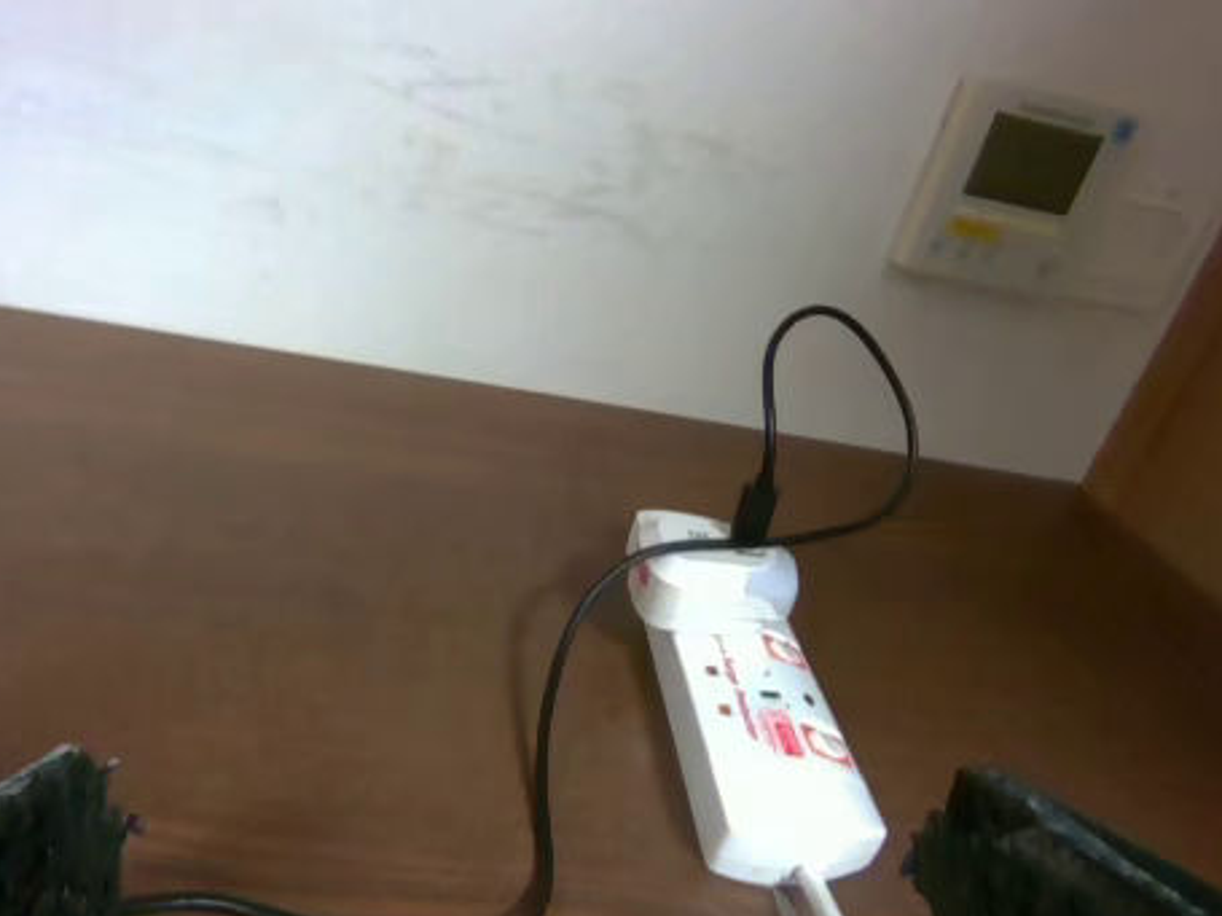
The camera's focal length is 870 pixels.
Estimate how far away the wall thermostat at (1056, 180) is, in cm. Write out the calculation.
True size ≈ 13.0 cm
Opposite edges: (1034, 293), (1072, 101)
Apparent size = √((1072 - 1034)² + (293 - 101)²) = 196 px
Depth = focal length · true size / apparent size = 870 · 13.0 / 196 = 57.7 cm
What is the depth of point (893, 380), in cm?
65.1
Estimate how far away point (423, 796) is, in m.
0.305
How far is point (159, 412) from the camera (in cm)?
50.2
